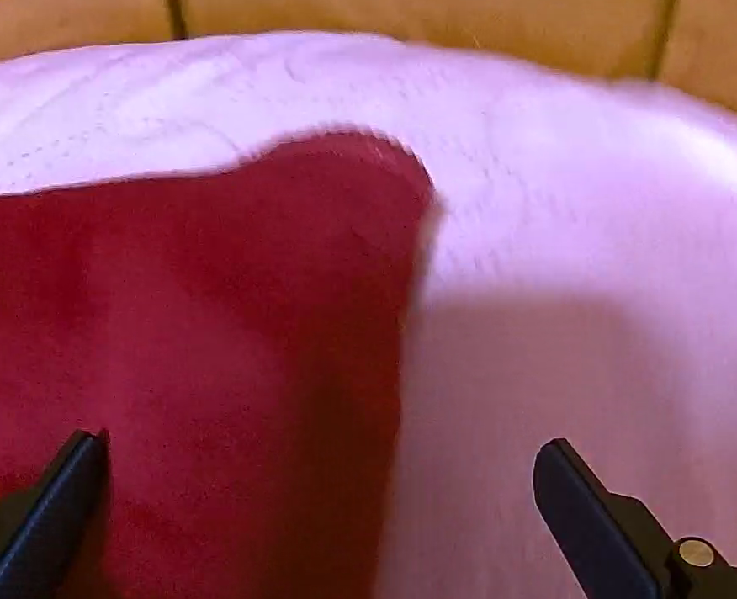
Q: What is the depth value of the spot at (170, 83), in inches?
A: Approx. 12.2 inches
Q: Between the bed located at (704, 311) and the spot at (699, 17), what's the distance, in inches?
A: Approx. 10.4 inches
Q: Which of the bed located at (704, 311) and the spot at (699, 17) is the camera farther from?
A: The spot at (699, 17)
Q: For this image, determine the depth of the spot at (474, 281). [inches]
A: Approx. 7.7 inches
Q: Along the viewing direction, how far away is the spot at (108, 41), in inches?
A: Approx. 16.1 inches
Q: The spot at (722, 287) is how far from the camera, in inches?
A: Approx. 7.4 inches
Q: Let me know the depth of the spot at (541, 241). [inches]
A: Approx. 8.2 inches
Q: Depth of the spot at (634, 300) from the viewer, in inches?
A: Approx. 7.2 inches
